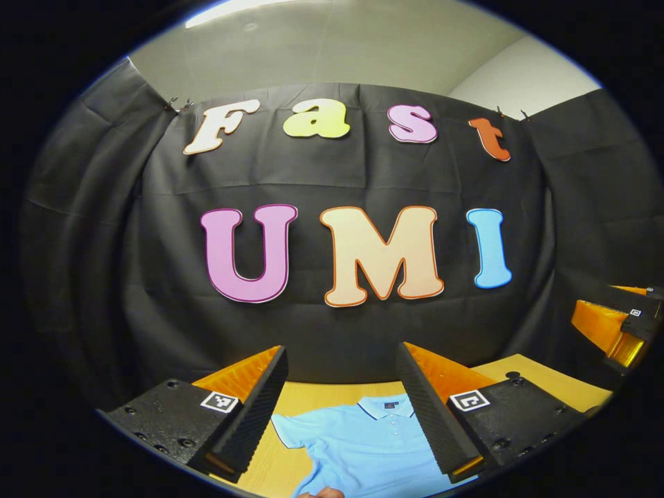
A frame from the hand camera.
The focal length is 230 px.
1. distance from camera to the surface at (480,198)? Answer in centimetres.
61.2 cm
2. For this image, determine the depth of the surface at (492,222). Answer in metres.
0.584 m
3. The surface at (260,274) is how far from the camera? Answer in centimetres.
60.1 cm
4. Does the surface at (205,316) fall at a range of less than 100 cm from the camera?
Yes
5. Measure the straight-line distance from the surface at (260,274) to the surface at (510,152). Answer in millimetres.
1132 mm
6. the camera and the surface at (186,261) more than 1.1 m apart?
No
